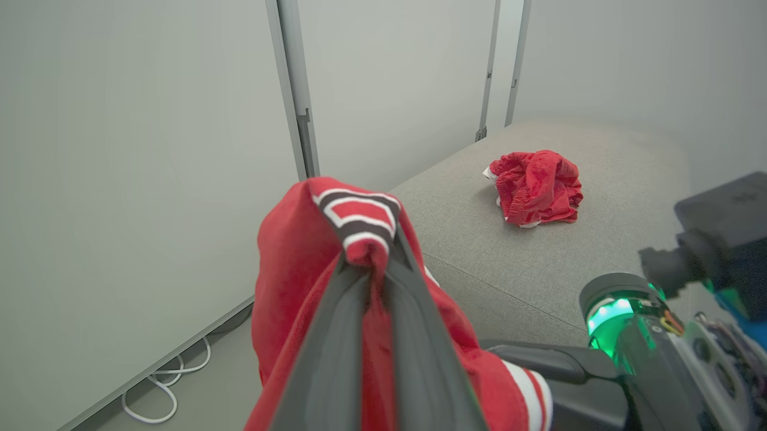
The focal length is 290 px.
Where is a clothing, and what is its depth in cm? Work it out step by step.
Pixel: (534, 177)
Opposite edges: (529, 153), (537, 223)
Size in the image = √((537 - 529)² + (223 - 153)²) = 70 px
Actual size ≈ 11.2 cm
Depth = focal length × actual size / size in the image = 290 × 11.2 / 70 = 46.4 cm
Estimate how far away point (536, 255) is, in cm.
42.8
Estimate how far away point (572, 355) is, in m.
0.123
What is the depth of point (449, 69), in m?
1.155
